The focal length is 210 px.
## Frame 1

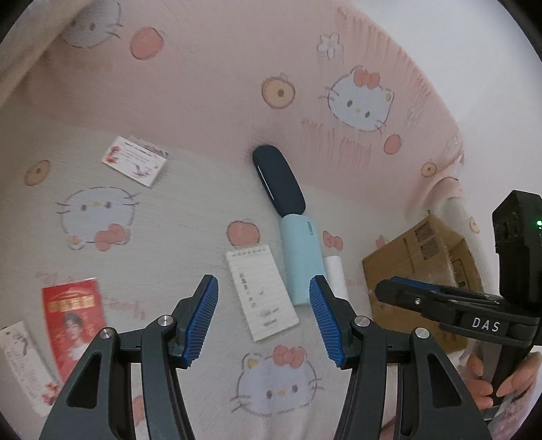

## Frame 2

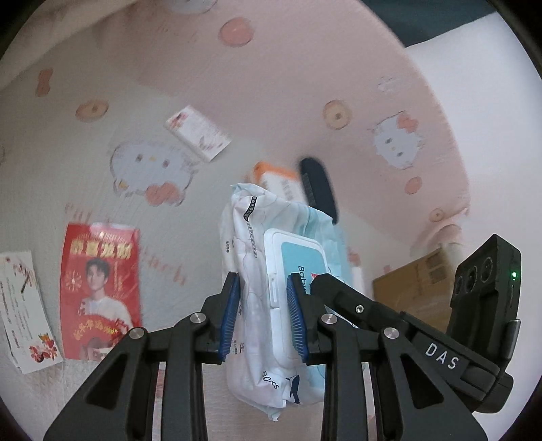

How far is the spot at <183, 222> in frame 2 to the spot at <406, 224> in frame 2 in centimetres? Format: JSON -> {"estimate_cm": 70.3}
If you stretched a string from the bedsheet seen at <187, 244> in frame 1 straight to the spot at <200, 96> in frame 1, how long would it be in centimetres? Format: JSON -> {"estimate_cm": 26.3}
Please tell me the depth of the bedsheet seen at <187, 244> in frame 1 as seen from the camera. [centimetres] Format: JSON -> {"estimate_cm": 28.2}
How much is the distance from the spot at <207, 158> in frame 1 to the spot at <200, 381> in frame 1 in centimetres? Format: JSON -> {"estimate_cm": 36.1}
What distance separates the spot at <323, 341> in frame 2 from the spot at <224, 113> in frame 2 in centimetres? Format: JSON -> {"estimate_cm": 40.8}
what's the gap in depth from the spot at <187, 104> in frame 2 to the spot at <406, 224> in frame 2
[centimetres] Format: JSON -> {"estimate_cm": 27.7}
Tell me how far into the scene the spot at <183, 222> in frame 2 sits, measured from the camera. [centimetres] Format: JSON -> {"estimate_cm": 24.4}
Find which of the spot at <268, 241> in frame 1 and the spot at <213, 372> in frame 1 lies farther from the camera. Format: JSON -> {"estimate": "spot at <268, 241> in frame 1"}
